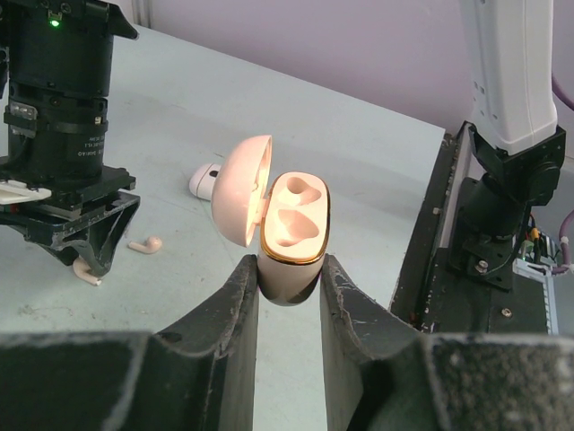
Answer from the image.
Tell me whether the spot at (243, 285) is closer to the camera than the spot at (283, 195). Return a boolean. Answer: true
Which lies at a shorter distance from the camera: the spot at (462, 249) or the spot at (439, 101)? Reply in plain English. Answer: The nearer to the camera, of the spot at (462, 249) and the spot at (439, 101), is the spot at (462, 249).
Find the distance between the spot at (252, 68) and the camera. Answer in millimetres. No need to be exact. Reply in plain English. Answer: The spot at (252, 68) has a depth from the camera of 758 millimeters.
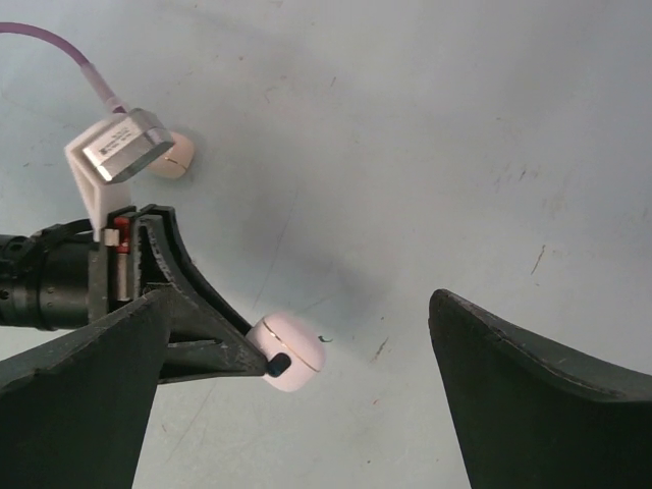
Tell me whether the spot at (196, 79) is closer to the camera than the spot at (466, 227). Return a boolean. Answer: false
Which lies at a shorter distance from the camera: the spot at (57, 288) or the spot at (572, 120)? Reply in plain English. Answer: The nearer to the camera, of the spot at (57, 288) and the spot at (572, 120), is the spot at (57, 288).
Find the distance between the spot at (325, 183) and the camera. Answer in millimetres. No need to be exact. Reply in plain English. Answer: The spot at (325, 183) has a depth from the camera of 397 millimeters.
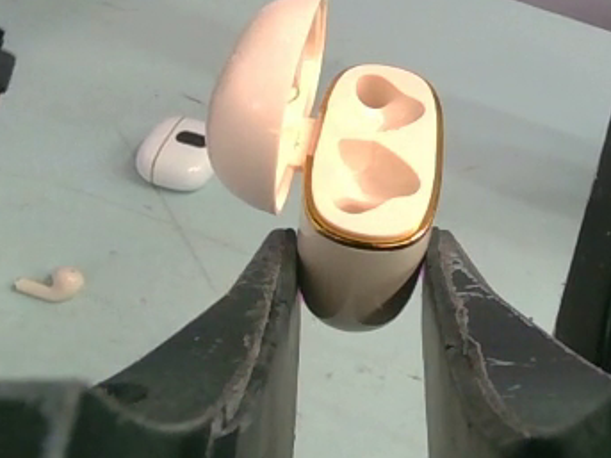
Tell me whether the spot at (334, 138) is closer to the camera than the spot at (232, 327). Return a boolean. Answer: false
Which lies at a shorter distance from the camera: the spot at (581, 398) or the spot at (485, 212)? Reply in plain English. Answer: The nearer to the camera, of the spot at (581, 398) and the spot at (485, 212), is the spot at (581, 398).
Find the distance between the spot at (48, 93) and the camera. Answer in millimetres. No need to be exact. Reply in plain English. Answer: The spot at (48, 93) has a depth from the camera of 509 millimeters.
